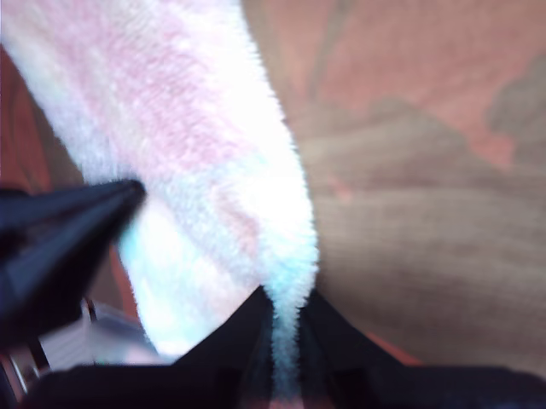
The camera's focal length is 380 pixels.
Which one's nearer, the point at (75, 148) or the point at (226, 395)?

point at (226, 395)

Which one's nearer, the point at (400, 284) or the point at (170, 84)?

point at (400, 284)

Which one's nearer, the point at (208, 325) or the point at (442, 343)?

point at (442, 343)

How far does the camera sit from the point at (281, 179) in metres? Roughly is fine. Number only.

0.11

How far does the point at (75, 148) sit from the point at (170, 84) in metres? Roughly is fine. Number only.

0.10

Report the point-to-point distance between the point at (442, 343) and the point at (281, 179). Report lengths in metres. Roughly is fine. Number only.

0.06

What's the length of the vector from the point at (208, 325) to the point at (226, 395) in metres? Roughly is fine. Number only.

0.11

